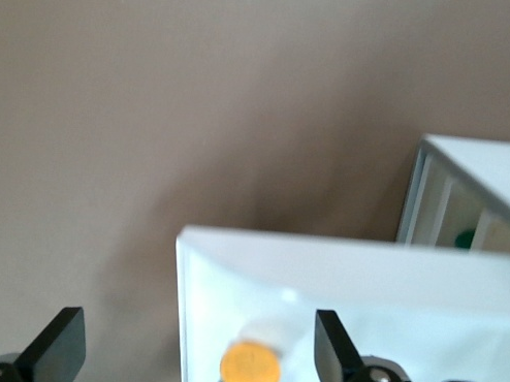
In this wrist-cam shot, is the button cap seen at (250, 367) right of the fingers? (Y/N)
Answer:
Y
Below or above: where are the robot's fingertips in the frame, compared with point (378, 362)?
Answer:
above
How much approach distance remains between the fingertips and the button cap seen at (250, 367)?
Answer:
0.082 m
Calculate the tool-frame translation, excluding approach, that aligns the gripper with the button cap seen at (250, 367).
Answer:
0.025 m to the right and 0.073 m down
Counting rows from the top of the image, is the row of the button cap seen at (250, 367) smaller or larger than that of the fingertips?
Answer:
larger
